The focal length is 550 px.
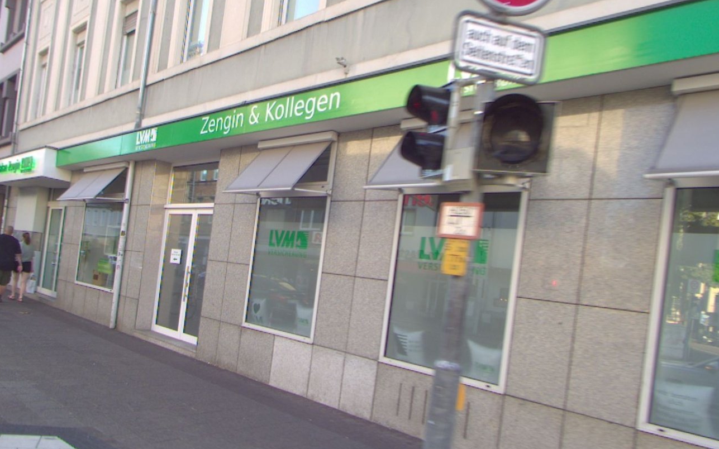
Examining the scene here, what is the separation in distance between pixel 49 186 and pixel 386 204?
36.9 ft

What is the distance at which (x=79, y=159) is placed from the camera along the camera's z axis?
11721 mm

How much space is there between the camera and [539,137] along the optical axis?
3154 millimetres

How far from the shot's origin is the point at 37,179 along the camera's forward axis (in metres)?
12.9

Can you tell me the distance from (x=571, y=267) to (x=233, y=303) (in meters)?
4.80

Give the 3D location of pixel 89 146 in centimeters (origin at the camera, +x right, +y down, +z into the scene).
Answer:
(-582, -163, 1146)

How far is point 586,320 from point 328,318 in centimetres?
297

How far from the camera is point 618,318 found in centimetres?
464

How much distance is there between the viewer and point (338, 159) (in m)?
6.92

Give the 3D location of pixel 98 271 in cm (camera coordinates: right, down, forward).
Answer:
(-618, 105, 1240)

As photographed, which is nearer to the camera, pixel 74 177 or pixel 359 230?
pixel 359 230

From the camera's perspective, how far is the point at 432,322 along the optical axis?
5.98 m

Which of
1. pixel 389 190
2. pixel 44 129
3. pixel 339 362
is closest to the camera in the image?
pixel 389 190

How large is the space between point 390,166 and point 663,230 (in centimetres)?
249

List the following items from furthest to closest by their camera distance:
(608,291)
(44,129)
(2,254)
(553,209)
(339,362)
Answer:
(44,129)
(2,254)
(339,362)
(553,209)
(608,291)

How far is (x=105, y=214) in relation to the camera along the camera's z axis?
12.5 metres

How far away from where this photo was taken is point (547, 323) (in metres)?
5.00

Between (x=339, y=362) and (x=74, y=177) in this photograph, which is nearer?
(x=339, y=362)

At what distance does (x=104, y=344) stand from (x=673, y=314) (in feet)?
26.3

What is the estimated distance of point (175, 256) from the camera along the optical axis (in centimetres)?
986

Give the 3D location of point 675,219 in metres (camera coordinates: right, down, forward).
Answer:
(2.37, -0.02, 4.51)

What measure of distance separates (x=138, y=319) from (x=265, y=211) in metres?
3.79
